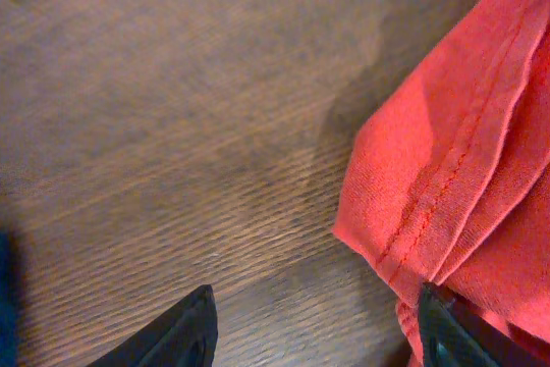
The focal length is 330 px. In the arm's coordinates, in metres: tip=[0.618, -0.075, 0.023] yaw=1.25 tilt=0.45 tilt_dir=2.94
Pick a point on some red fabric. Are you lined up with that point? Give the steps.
Red fabric: at (492, 203)
Going straight down, the gripper lands at: (321, 276)
Gap right in the image ≈ 0.052 m
Gap up in the image ≈ 0.028 m
Image right, in the arm's axes = (cos(yaw), sin(yaw)) = (cos(1.25), sin(1.25)) = (0.315, 0.949)
Image up, in the arm's axes = (-sin(yaw), cos(yaw)) = (-0.949, 0.315)
Move = gap right × image right + gap up × image up = 0.052 × (0.315, 0.949) + 0.028 × (-0.949, 0.315) = (-0.010, 0.058) m
Goal = tip + move = (0.618, -0.075) + (-0.010, 0.058) = (0.608, -0.017) m
Distance to move = √((-0.010)² + 0.058²) = 0.059 m
Lined up (within 0.02 m)? 0.059 ≥ 0.02, so no
